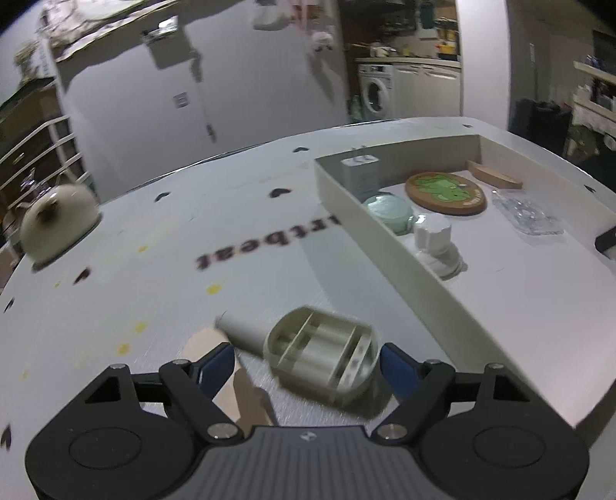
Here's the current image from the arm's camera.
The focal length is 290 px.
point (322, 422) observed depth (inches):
5.7
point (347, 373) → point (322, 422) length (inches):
1.4
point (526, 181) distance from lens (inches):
11.1
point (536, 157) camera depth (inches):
15.2
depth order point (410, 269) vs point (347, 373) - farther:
point (410, 269)
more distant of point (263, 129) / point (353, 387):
point (263, 129)
